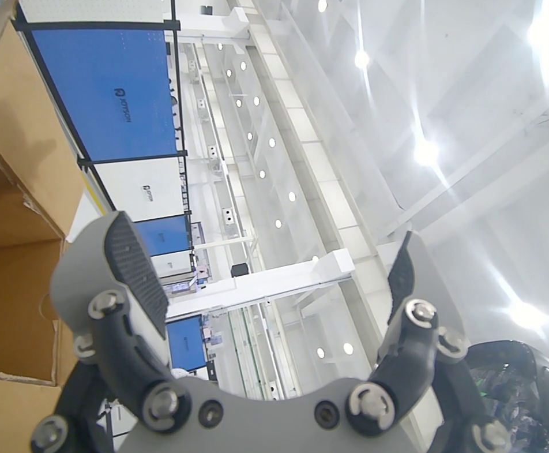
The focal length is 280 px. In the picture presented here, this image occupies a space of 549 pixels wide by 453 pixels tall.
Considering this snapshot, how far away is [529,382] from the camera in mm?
375

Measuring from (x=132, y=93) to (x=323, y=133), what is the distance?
164.13 inches

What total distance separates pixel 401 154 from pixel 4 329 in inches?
193.14

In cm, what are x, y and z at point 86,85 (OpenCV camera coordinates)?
(-159.9, -119.4, 220.5)

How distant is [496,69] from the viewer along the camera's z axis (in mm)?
3057

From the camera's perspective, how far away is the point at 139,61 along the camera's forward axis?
2.169 metres

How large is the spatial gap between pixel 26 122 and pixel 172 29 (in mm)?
2261

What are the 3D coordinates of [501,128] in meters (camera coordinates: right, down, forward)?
(2.694, -1.164, 3.150)

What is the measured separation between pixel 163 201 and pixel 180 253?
64.26 inches

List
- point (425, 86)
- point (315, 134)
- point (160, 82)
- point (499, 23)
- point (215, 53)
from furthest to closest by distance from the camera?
point (215, 53) → point (315, 134) → point (425, 86) → point (499, 23) → point (160, 82)

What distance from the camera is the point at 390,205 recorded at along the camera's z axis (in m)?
4.710

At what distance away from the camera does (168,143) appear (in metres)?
3.031

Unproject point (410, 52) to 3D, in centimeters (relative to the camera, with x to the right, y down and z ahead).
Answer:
(202.0, -258.9, 396.6)

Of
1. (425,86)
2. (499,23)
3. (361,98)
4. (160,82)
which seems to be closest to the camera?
(160,82)

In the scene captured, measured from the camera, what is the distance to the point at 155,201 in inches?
149.71

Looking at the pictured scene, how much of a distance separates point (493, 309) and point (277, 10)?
281.96 inches

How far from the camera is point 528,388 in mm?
371

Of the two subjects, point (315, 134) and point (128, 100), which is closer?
point (128, 100)

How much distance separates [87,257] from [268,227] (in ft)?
23.257

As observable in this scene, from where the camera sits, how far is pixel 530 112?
2.852 meters

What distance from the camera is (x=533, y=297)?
3.080 m

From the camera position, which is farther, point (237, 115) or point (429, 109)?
point (237, 115)

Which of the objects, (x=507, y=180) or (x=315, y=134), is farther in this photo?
(x=315, y=134)
